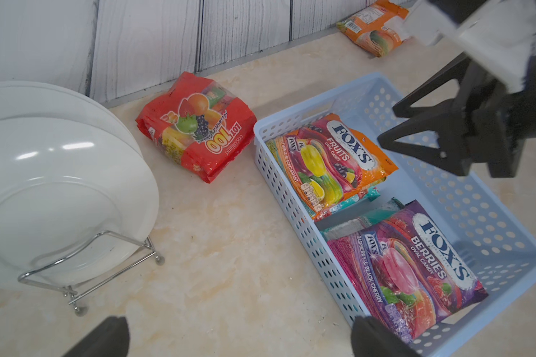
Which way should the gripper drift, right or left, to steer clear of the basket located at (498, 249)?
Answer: left
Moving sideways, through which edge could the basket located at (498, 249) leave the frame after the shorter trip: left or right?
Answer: right
